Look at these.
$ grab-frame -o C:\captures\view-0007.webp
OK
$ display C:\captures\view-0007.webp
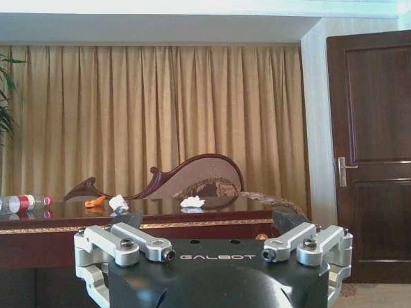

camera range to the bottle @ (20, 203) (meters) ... 0.95
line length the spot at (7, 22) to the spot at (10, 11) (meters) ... 0.25
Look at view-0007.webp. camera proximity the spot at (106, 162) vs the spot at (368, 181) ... spot at (368, 181)
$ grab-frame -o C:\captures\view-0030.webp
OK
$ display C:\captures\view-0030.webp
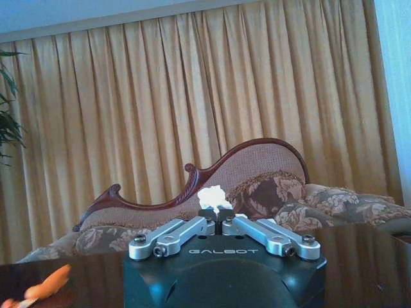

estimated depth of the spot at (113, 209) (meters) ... 1.78
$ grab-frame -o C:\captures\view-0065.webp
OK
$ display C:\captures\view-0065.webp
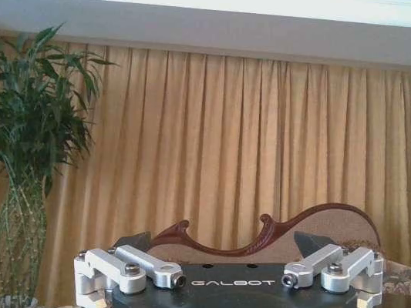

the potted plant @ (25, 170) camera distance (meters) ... 1.89
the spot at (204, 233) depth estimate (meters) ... 2.54
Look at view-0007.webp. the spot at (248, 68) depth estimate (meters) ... 3.21
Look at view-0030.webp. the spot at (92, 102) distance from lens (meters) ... 2.36
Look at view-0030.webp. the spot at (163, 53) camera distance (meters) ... 2.33
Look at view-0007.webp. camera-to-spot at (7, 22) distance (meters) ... 2.32
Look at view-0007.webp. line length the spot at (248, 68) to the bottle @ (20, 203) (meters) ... 2.80
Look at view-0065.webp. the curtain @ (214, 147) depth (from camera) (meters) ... 2.65
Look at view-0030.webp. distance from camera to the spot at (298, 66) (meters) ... 2.30
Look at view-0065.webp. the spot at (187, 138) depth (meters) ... 2.66
